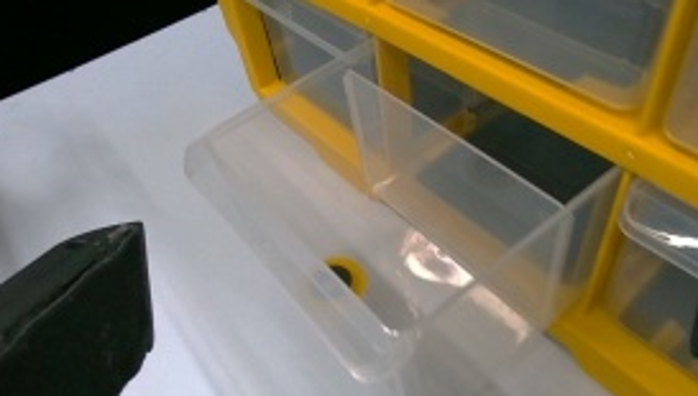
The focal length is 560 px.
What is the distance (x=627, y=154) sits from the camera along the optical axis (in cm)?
16.3

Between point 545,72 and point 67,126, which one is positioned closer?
point 545,72

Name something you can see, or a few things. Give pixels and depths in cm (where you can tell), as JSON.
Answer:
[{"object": "small ring", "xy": [346, 274]}, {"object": "pulled-out drawer", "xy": [387, 241], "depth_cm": 29.7}]

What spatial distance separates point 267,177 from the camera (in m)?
0.249

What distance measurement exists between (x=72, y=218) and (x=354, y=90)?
0.212 m

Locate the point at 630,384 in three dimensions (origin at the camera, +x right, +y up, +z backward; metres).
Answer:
(0.108, -0.072, -0.210)

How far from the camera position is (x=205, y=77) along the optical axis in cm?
43.4

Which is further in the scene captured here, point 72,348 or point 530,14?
point 530,14

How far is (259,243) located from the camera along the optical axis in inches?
7.10

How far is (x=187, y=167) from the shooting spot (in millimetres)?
211

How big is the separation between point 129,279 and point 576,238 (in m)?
0.145

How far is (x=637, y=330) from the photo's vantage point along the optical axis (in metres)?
0.214

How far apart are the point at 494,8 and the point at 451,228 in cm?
10.2

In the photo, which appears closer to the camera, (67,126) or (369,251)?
(369,251)

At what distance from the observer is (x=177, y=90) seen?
42.7 centimetres

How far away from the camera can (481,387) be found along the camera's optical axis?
0.235 metres

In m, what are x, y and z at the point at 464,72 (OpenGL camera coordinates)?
(0.042, 0.046, -0.203)

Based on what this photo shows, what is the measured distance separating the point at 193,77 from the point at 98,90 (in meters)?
0.077
